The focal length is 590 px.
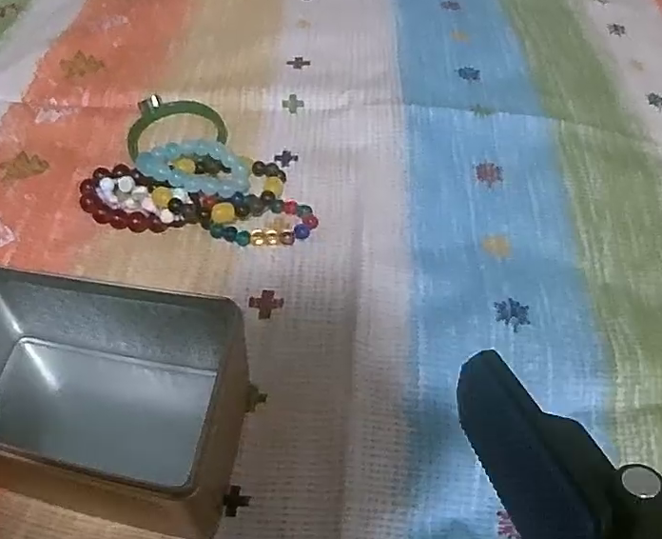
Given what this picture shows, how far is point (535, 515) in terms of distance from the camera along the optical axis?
0.285ft

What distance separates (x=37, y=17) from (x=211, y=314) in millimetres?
440

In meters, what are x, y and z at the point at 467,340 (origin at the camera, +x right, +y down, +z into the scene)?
(0.075, 0.039, 0.314)

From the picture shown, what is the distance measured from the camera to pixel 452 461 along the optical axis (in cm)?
27.4

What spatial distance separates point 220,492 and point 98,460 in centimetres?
6.6

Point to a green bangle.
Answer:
(175, 126)

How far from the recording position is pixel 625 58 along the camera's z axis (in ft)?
1.623

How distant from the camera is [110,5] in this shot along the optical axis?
51.3cm

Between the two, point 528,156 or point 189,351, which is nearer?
point 189,351

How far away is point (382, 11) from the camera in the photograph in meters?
0.514

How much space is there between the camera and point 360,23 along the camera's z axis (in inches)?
19.66

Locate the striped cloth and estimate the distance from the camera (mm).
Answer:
(523,152), 405 mm

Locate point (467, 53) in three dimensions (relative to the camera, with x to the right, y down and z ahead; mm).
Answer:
(124, -183, 477)

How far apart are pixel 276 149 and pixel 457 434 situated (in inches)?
8.92

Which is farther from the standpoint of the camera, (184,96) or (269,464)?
(184,96)

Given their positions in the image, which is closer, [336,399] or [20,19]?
[336,399]

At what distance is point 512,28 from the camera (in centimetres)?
50.8

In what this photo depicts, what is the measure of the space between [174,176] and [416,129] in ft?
0.574

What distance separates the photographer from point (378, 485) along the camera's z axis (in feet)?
0.866
